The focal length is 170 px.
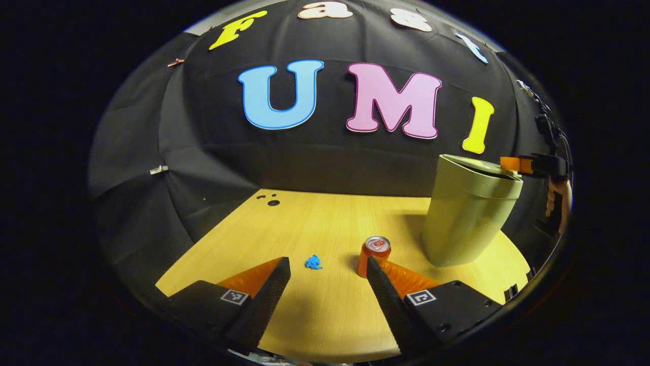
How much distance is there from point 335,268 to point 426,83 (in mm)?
753

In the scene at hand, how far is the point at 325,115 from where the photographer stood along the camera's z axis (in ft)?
1.767

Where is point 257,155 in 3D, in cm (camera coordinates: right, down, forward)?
(-29.9, -16.6, 66.1)

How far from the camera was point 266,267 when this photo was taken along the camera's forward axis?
12.4 cm

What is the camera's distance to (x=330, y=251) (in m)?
0.422

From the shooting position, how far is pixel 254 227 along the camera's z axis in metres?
0.512

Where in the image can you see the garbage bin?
(469, 213)

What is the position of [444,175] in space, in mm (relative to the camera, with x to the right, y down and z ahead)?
(294, -39, 323)

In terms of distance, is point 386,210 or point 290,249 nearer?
point 290,249

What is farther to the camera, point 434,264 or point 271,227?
point 271,227

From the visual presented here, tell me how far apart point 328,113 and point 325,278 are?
588 millimetres

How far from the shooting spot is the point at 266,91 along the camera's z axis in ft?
1.613

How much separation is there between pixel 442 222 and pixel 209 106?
3.292ft

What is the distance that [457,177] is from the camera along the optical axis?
0.260m

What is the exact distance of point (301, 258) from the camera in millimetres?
392

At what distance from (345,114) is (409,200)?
0.535m

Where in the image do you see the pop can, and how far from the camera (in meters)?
(377, 245), 0.298 meters

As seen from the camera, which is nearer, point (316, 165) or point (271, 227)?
point (271, 227)

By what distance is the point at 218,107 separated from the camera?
1.722ft

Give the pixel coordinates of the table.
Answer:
(315, 315)

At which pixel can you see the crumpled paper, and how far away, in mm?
(313, 262), 360 mm
